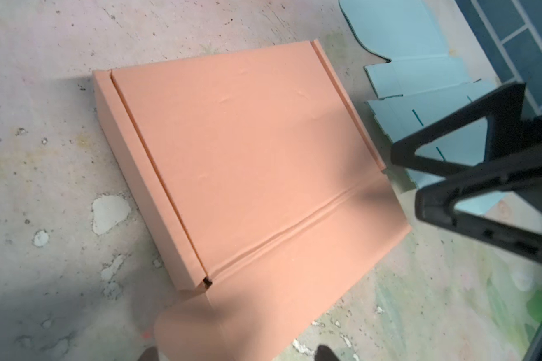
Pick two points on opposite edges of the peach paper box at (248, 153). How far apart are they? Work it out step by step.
Actual span ~ 14.5 cm
Edges: (223, 54), (296, 336)
Span in pixels = sqrt((296 - 223)**2 + (336 - 54)**2) = 291 px
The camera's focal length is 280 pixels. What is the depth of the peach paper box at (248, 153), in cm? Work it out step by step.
Distance = focal length * actual span / span in pixels = 280 * 14.5 / 291 = 14.0 cm
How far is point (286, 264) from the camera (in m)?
0.14
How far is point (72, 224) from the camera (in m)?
0.14
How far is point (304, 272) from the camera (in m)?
0.14
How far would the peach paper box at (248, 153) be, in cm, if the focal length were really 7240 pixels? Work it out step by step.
Distance = focal length * actual span / span in pixels = 7240 * 14.5 / 291 = 360.8 cm
